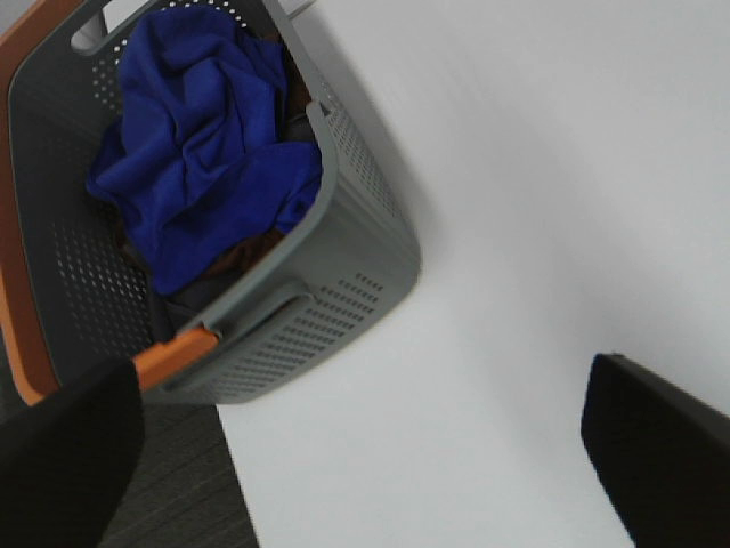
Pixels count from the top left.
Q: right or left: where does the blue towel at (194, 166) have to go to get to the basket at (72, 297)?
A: Left
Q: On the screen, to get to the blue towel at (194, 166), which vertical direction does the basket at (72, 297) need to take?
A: Up
